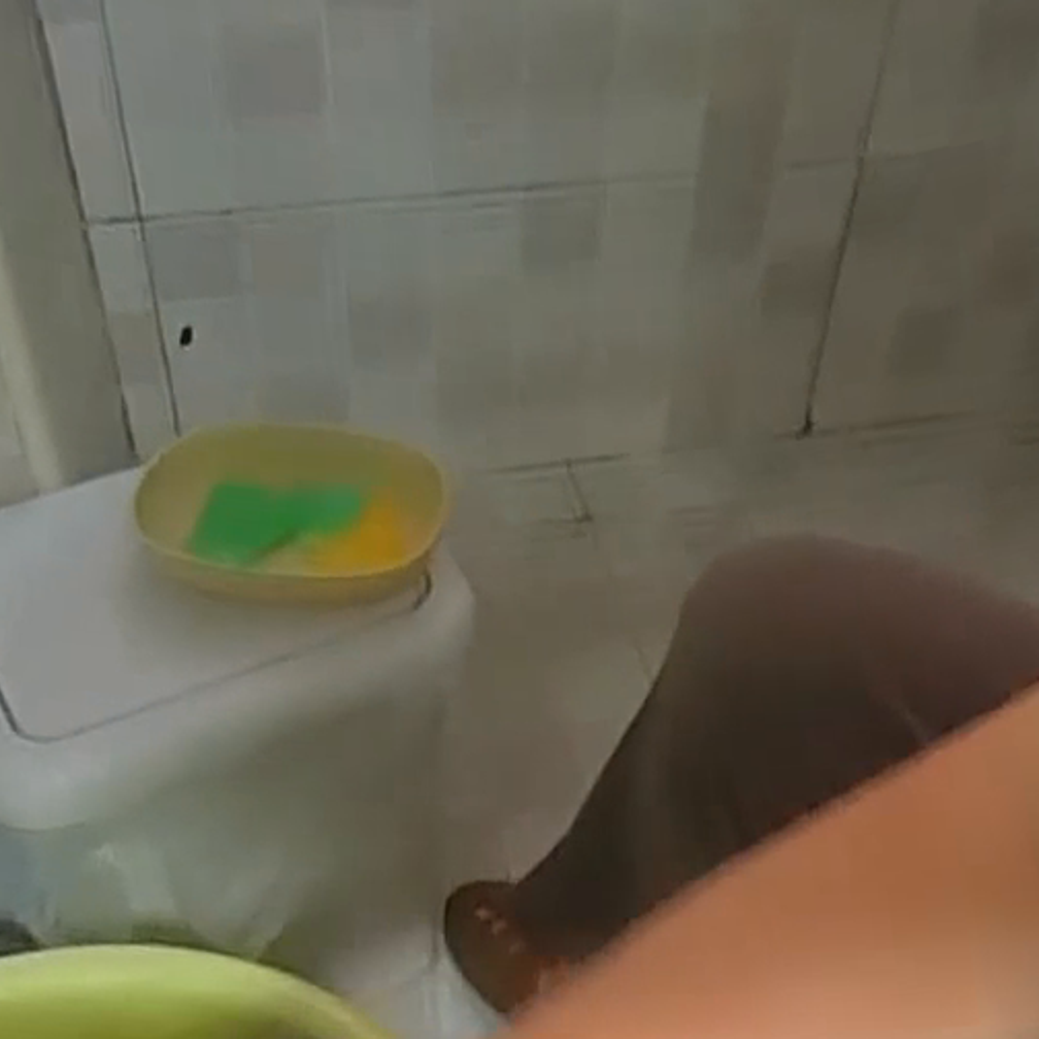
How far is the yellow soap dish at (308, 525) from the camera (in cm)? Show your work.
Opposite edges: (133, 503), (446, 517)
True size ~ 15.8 cm
Apparent size = sqrt((446 - 133)**2 + (517 - 503)**2) = 313 px
Focal length ~ 1320 px
Distance from the camera = focal length * true size / apparent size = 1320 * 15.8 / 313 = 66.6 cm
